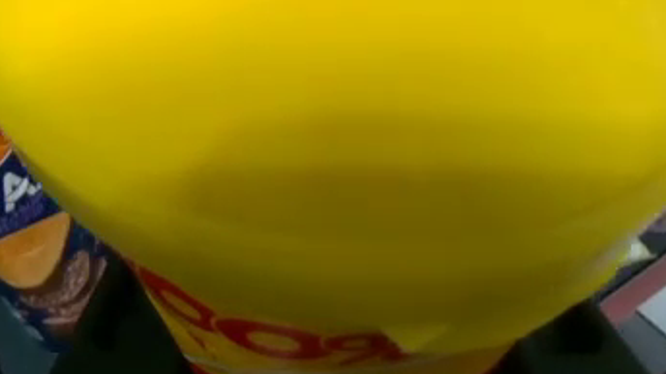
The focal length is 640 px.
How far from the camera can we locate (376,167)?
0.048 m

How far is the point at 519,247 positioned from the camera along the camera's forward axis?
49 millimetres

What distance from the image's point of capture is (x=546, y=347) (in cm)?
8.2

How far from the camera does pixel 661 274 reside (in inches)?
34.59

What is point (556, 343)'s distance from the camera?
8.3cm

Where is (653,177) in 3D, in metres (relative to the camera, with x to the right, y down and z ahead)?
(0.023, -0.001, 0.049)

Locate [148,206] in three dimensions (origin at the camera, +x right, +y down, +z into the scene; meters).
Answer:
(-0.014, 0.001, 0.047)

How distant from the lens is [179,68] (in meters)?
0.047

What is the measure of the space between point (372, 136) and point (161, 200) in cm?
1.6

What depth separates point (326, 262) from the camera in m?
0.048

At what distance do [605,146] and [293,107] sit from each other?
0.075 feet

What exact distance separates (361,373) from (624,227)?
0.093ft

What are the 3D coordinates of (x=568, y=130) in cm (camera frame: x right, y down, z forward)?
(1.7, -0.4, 4.8)

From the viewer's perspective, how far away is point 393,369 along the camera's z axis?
6.4cm

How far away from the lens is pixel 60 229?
26.4cm

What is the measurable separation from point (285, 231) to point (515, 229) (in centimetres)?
1.7
